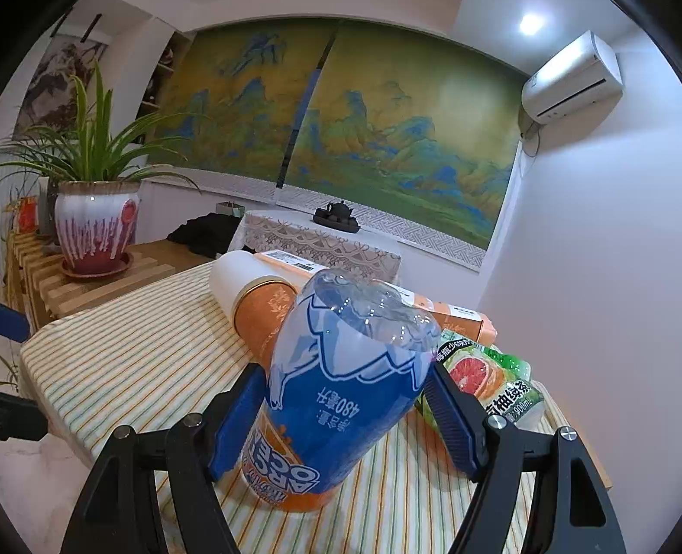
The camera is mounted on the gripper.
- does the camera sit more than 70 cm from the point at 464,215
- Yes.
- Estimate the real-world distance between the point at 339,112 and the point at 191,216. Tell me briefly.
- 141 cm
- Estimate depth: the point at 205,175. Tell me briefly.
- 182 cm or so.
